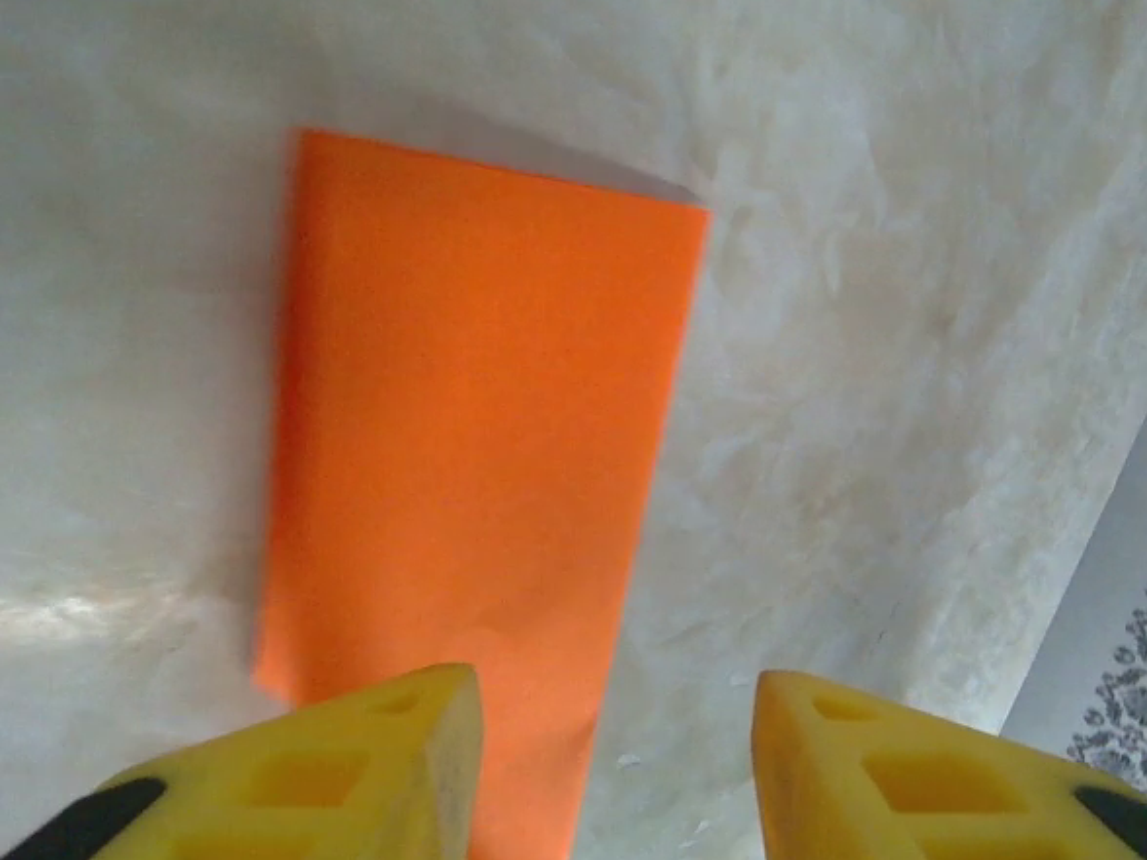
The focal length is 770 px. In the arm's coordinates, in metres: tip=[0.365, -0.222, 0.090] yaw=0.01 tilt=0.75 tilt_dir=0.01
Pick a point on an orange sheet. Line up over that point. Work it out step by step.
Orange sheet: at (488, 316)
Where the gripper would land: (360, 492)
Gap right in the picture ≈ 0.028 m
Gap up in the picture ≈ 0.028 m
Picture right, in the arm's axes = (cos(yaw), sin(yaw)) = (cos(0.01), sin(0.01)) = (1.000, 0.010)
Picture up, in the arm's axes = (-sin(yaw), cos(yaw)) = (-0.010, 1.000)
Move = gap right * picture right + gap up * picture up = 0.028 * (1.000, 0.010) + 0.028 * (-0.010, 1.000) = (0.028, 0.028) m
Goal = tip + move = (0.365, -0.222) + (0.028, 0.028) = (0.393, -0.194) m
Distance to move = sqrt(0.028^2 + 0.028^2) = 0.040 m
Lined up before moving (within 0.02 m)? 0.040 >= 0.02, so no
